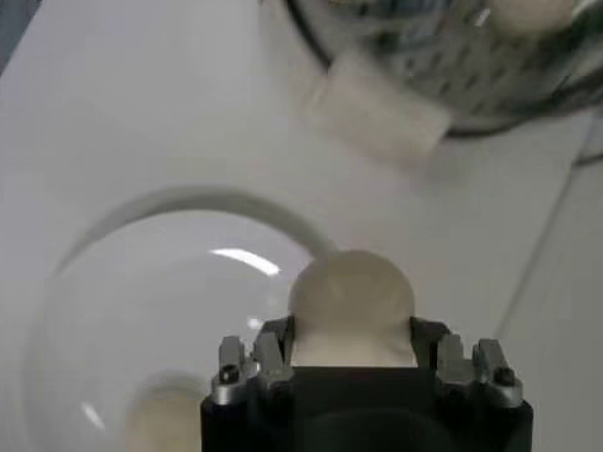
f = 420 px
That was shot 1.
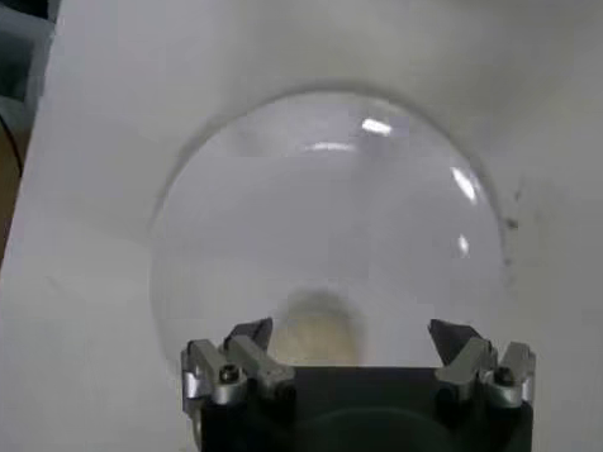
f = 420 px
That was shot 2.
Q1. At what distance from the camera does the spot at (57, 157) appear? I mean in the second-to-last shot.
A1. 16.4 inches.

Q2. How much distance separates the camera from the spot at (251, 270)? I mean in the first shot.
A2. 17.6 inches.

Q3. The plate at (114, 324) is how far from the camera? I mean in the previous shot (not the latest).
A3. 16.8 inches.

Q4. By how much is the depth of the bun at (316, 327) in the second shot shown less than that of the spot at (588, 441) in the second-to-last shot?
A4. 3.5 inches.

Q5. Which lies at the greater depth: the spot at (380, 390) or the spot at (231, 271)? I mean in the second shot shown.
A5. The spot at (231, 271).

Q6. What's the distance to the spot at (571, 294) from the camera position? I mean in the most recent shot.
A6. 15.8 inches.

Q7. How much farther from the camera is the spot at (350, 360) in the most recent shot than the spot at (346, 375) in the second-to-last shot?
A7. 8.7 inches.

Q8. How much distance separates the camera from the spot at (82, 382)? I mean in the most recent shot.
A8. 14.7 inches.

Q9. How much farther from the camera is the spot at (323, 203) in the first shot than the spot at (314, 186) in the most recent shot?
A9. 3.3 inches.

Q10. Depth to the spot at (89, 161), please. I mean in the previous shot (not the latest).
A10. 16.6 inches.

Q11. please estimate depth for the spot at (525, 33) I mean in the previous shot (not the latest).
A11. 12.3 inches.

